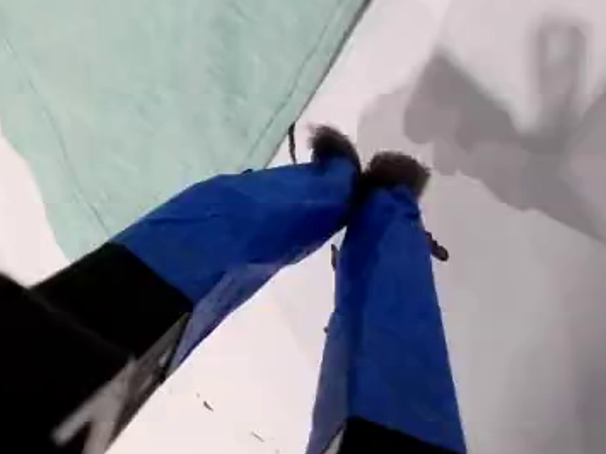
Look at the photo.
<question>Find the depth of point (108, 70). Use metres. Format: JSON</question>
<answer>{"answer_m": 0.302}</answer>
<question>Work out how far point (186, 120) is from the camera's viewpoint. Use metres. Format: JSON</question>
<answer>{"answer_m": 0.274}</answer>
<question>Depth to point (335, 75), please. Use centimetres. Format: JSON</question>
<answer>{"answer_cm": 23.4}</answer>
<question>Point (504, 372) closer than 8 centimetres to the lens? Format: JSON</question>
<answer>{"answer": false}</answer>
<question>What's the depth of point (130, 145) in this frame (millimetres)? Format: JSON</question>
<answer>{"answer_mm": 301}</answer>
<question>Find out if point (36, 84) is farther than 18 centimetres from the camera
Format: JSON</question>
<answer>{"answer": true}</answer>
